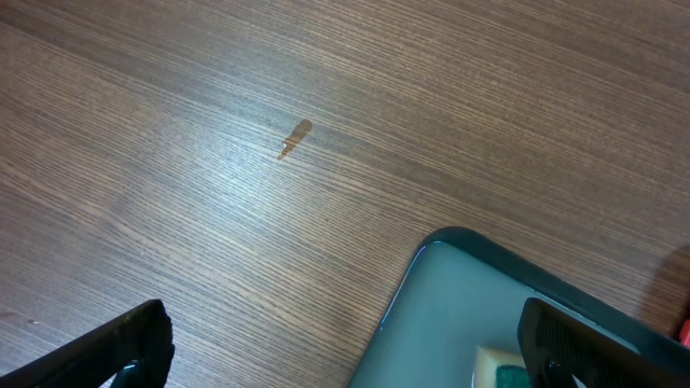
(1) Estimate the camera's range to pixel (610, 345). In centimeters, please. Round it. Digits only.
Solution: 7
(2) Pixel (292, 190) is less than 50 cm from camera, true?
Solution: Yes
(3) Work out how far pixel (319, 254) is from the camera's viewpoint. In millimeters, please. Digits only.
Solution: 245
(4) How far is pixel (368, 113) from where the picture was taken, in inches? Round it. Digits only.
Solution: 10
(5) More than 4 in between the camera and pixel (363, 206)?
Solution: Yes
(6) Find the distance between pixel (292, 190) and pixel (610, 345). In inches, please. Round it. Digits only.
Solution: 8
